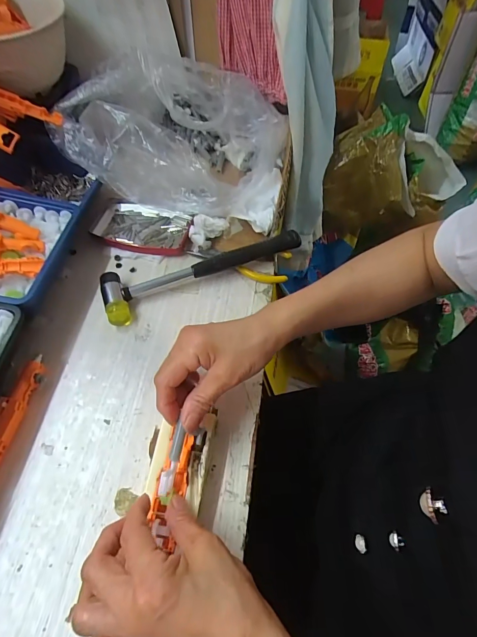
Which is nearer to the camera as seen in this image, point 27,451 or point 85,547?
point 85,547

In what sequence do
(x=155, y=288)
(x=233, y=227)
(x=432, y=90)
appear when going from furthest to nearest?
(x=432, y=90) → (x=233, y=227) → (x=155, y=288)

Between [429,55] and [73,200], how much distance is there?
2.258m

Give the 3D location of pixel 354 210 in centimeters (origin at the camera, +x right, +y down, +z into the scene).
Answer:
(27.0, -25.3, 83.0)

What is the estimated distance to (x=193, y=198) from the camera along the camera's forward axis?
17.52 inches

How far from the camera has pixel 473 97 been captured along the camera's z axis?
1428 mm

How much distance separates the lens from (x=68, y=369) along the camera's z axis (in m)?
0.358

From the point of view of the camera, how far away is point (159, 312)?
39.6 centimetres

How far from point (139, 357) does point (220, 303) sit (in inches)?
4.19

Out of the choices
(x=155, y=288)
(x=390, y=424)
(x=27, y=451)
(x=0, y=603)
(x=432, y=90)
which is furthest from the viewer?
(x=432, y=90)

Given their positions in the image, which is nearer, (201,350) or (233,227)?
(201,350)

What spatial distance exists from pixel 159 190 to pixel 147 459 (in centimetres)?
32.1

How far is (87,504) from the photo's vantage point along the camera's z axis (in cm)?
29.1

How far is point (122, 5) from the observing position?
1.570ft

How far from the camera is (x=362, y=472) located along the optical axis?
0.355 m

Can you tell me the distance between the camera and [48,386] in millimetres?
344

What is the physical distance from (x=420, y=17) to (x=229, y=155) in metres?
2.218

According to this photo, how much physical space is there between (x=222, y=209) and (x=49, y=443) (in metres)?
0.310

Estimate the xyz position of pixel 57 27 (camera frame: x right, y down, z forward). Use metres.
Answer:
(-0.213, -0.341, 0.418)

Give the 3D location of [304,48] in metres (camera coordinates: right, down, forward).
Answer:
(0.070, -0.282, 0.372)

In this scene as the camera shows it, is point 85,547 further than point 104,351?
No

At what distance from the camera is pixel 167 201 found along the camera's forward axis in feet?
1.506

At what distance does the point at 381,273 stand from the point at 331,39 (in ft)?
0.877
